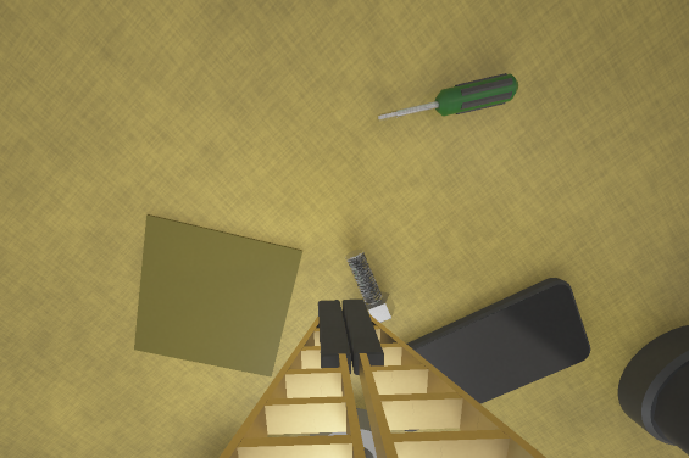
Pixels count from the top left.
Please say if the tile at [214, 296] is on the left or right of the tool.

left

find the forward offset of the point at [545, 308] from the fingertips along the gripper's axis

around 2.5 in

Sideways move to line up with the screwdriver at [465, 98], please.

right: 2.6 in

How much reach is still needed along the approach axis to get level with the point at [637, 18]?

around 2.8 in

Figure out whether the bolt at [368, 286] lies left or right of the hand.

right

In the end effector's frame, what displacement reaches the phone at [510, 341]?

right: 4.7 in, down: 2.2 in, forward: 2.5 in

